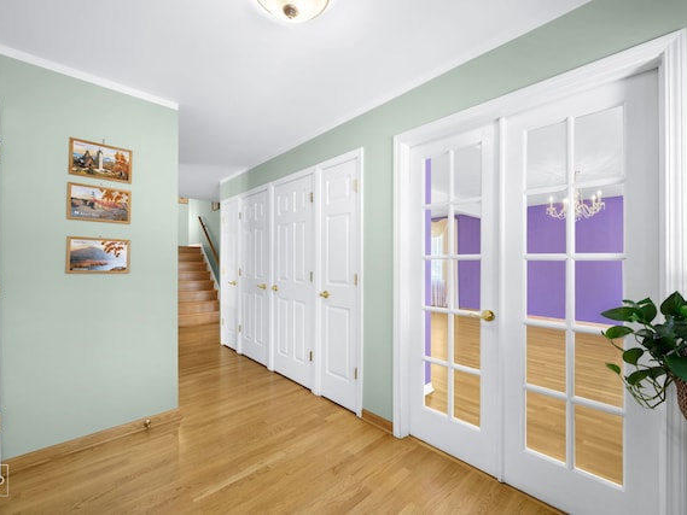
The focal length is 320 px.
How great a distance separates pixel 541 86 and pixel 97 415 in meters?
3.26

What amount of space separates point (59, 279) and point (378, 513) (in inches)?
89.7

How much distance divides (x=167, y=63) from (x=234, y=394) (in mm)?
2613

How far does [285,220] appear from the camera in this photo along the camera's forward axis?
3.33 metres

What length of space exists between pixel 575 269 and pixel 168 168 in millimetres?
2696

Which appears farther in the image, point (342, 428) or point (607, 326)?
point (342, 428)

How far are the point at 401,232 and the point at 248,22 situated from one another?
147cm

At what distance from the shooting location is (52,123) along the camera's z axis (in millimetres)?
1973

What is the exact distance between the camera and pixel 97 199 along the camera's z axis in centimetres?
211

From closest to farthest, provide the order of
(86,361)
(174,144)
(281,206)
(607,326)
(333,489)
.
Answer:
(607,326)
(333,489)
(86,361)
(174,144)
(281,206)

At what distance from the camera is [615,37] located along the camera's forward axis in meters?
1.36

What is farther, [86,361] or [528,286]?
[86,361]

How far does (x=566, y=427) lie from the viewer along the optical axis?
1536 mm

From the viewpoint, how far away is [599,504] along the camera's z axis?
4.69 ft

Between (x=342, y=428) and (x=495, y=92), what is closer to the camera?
(x=495, y=92)

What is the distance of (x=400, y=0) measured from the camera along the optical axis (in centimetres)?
146

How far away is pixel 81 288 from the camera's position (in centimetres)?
207

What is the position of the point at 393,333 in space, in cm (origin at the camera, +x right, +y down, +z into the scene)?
(35, 54, 226)

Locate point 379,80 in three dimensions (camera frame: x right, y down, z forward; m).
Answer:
(0.24, -1.18, 2.11)

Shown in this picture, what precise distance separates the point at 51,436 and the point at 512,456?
2699 millimetres

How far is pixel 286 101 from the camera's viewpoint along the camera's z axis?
2.41m

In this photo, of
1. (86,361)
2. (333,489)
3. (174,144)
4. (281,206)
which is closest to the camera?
(333,489)

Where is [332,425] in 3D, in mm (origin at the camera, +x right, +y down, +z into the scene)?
(-78, 1254, 2381)
